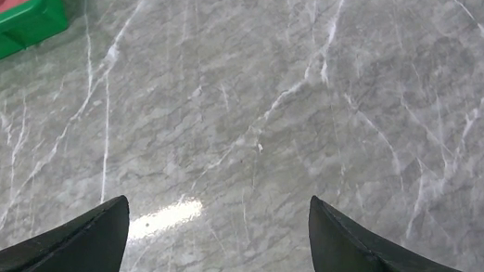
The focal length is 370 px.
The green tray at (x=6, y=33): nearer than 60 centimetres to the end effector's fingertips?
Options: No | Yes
Yes
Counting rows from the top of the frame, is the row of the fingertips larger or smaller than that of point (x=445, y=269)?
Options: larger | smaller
smaller
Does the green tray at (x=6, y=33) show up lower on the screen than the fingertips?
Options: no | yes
no
